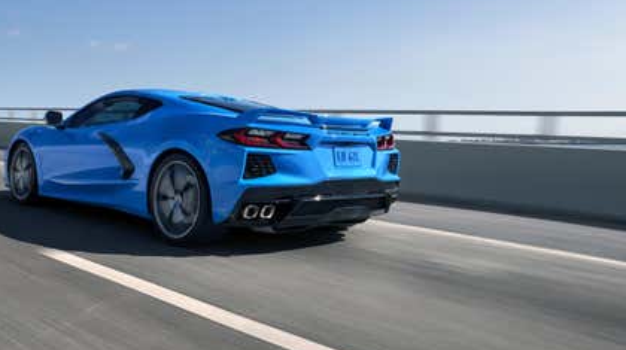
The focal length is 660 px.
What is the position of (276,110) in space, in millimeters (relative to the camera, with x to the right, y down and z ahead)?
(-290, -506, 5194)

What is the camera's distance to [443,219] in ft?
24.8

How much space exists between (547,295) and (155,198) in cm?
312

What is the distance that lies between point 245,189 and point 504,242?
2692mm

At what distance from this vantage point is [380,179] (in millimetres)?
5630

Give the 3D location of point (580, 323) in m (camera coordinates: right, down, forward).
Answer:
(1.49, 0.83, 3.83)

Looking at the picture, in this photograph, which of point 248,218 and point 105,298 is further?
point 248,218

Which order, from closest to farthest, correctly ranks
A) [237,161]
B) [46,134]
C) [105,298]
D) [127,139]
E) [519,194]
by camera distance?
1. [105,298]
2. [237,161]
3. [127,139]
4. [46,134]
5. [519,194]

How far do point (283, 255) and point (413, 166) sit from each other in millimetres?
5878

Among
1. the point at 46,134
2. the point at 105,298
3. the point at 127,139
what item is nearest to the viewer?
the point at 105,298

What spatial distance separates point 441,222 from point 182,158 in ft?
10.5

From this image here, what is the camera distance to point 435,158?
34.2ft

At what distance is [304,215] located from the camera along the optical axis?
5.11 metres

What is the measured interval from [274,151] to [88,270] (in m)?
1.59

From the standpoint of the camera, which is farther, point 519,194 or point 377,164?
point 519,194

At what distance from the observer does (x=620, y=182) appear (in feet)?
27.2

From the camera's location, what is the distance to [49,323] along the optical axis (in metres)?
3.32

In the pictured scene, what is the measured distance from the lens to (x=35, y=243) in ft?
17.2

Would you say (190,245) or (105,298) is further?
(190,245)

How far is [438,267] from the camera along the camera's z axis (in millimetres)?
5027

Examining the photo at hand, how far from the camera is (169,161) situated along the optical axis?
17.8ft

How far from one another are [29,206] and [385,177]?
4.15 m

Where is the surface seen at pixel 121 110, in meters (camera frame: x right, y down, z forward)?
(-1.84, -0.62, 6.21)
